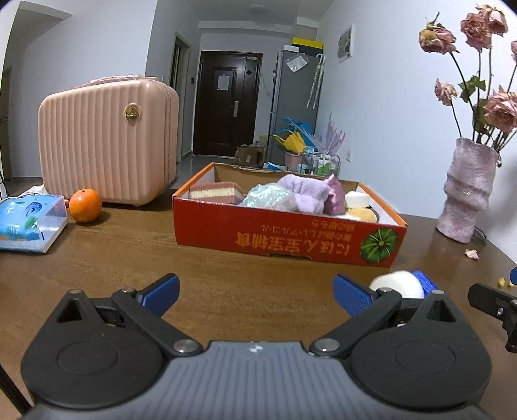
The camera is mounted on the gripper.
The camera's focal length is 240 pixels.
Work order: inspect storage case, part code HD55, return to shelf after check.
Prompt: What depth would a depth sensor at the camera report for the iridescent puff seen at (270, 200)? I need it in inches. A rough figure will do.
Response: 12 inches

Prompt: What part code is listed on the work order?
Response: HD55

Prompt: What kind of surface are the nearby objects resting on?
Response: A brown tabletop

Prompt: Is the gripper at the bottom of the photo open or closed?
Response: The gripper is open, with its two blue-tipped fingers spread apart.

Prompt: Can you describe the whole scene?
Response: A black gripper with blue fingertips reaches over a brown table that holds an open red-orange cardboard box of soft items, a pink ribbed case, an orange fruit and a blue-and-white packet. A vase of dusty pink flowers stands on the right. Behind the table are pale walls, a dark door and a tall grey cabinet.

